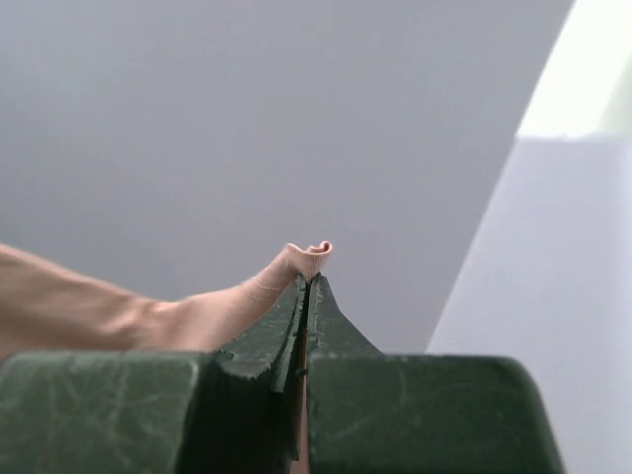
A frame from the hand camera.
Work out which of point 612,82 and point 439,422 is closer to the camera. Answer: point 439,422
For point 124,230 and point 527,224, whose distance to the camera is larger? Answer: point 124,230
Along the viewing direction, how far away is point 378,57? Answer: approx. 68.9 centimetres
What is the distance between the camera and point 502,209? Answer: approx. 71.9 centimetres
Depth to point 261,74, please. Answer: approx. 70.1 centimetres
